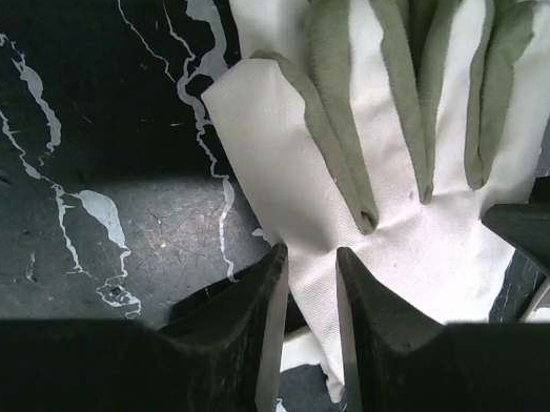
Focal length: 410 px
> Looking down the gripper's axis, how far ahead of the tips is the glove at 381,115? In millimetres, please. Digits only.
42
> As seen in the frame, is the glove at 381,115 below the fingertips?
no
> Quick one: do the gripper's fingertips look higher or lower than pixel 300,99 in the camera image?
lower
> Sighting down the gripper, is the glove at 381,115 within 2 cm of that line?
no
